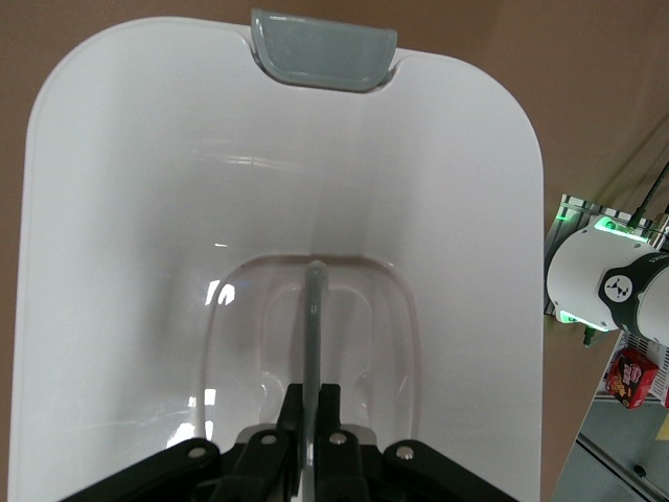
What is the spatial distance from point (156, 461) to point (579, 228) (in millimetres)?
708

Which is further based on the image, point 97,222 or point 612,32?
point 612,32

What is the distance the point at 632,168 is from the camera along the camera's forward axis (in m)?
0.654

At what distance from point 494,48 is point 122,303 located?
1.726ft

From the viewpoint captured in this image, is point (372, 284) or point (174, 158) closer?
point (174, 158)

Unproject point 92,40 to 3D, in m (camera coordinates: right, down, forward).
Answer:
(-0.087, -0.077, 0.143)

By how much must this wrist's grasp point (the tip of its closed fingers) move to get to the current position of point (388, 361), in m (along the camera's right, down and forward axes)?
(0.036, -0.010, 0.038)

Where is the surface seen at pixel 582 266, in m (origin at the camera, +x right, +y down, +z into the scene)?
(0.363, 0.016, 0.596)

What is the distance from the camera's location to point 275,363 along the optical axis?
0.192 m

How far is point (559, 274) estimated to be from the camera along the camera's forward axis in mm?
626

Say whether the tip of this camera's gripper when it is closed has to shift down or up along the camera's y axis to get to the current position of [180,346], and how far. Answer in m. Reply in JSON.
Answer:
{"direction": "up", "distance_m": 0.021}

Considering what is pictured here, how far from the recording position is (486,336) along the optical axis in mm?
193

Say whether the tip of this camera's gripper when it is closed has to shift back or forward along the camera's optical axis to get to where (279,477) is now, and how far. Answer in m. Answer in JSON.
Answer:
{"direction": "back", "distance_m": 0.062}

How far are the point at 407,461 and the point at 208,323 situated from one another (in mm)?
116

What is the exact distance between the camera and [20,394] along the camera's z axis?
0.141 metres

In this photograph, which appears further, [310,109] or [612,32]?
[612,32]

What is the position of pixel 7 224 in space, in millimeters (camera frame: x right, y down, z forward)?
(-318, -30, 388)

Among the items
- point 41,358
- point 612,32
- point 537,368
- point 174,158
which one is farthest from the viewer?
point 612,32

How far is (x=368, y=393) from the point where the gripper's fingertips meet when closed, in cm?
4.4

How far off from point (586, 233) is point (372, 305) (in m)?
0.560

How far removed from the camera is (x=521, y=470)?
0.618 feet

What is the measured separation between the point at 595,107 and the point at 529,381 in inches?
22.21

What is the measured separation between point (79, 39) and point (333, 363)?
0.383m

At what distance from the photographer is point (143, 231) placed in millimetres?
171

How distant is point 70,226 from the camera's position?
151mm

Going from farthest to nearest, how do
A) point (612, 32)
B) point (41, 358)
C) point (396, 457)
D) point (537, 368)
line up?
point (612, 32) → point (537, 368) → point (41, 358) → point (396, 457)

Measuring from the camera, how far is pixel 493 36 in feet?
1.644
